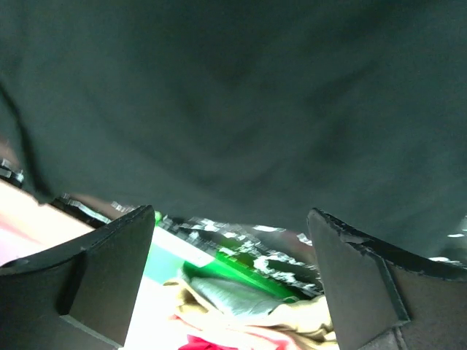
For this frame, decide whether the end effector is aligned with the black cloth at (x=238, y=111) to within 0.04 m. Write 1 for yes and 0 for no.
1
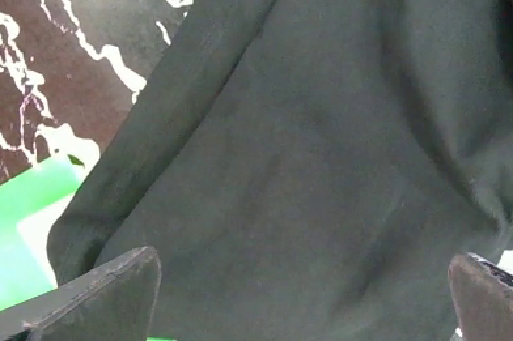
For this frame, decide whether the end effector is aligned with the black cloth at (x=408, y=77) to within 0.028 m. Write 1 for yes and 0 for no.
0
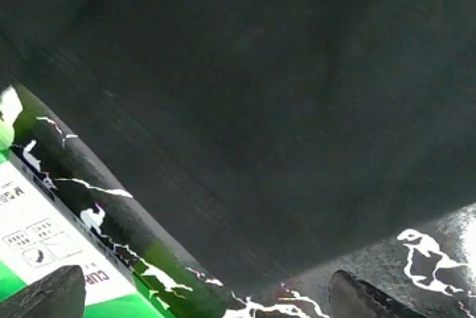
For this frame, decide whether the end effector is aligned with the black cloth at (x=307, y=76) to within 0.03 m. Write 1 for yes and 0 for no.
0
